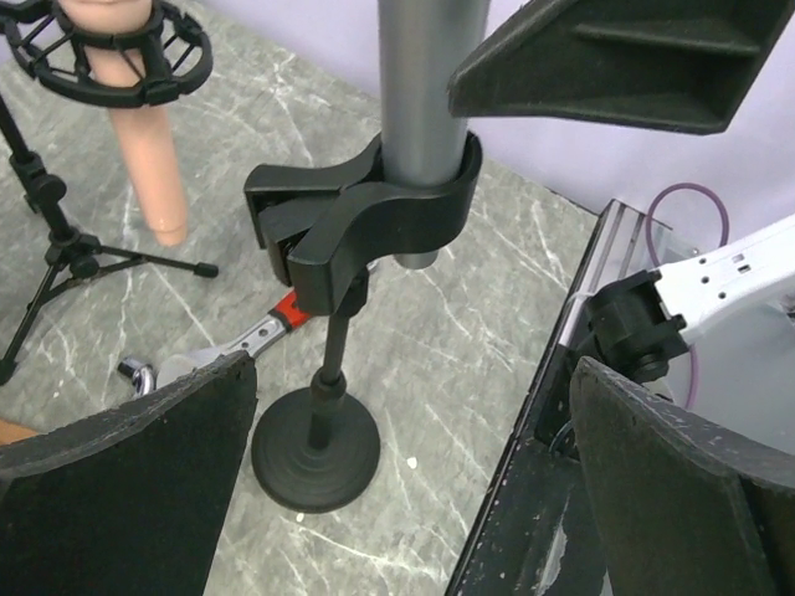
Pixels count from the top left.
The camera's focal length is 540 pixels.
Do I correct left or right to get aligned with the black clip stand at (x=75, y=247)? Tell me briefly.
Looks like left.
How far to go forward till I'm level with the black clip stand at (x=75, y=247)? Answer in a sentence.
The black clip stand at (x=75, y=247) is 23.2 cm ahead.
